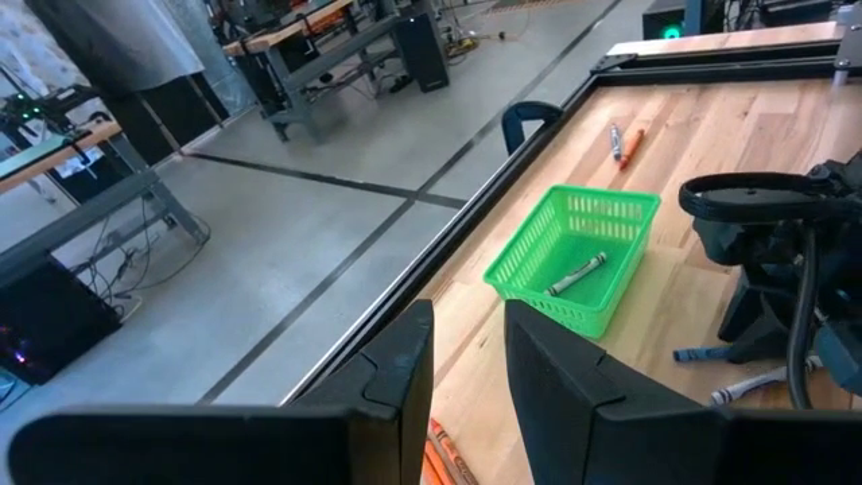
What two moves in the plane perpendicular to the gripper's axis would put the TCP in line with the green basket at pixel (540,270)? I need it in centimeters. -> right 10, then down 12
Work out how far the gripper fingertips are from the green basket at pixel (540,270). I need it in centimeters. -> 36
